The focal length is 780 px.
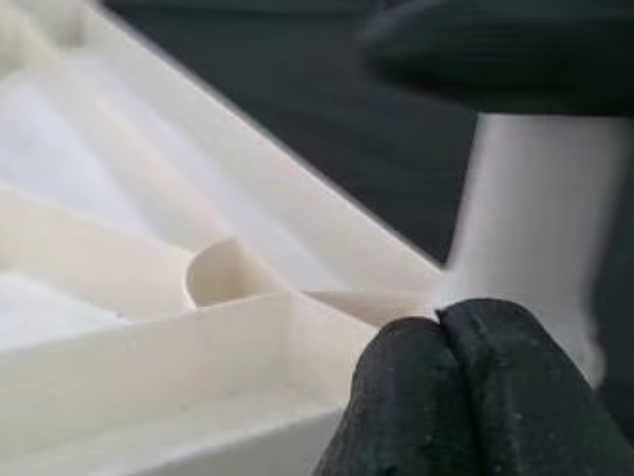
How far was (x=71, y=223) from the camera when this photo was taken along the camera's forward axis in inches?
10.49

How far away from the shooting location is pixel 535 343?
0.078m

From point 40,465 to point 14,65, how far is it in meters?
0.312

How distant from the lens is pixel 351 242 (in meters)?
0.265

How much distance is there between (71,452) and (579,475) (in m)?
0.159

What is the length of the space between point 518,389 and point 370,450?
0.59 inches

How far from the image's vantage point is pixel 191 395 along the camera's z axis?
208 mm

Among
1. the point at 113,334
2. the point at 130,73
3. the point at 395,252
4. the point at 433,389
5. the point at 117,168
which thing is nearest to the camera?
the point at 433,389

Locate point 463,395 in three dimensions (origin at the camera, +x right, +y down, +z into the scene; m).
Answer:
(0.014, 0.016, 0.075)

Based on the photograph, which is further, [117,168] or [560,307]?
[117,168]

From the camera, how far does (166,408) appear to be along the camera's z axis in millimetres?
206

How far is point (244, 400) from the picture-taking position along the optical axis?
21.3cm

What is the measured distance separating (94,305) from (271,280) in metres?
0.065

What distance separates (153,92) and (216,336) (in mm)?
240

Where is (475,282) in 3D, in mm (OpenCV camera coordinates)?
(42, 12, 201)

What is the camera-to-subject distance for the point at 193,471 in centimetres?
15.9

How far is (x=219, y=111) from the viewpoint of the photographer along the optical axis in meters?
0.355

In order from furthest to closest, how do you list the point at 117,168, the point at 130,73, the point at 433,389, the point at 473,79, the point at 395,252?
the point at 130,73, the point at 117,168, the point at 395,252, the point at 473,79, the point at 433,389

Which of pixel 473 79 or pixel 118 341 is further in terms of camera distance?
pixel 118 341

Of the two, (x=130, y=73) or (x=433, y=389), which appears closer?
(x=433, y=389)

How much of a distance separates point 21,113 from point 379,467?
36.1 centimetres

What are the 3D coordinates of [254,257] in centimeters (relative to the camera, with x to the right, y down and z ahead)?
(-1.9, 0.7, 24.3)

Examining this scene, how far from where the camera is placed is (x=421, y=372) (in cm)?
7.8
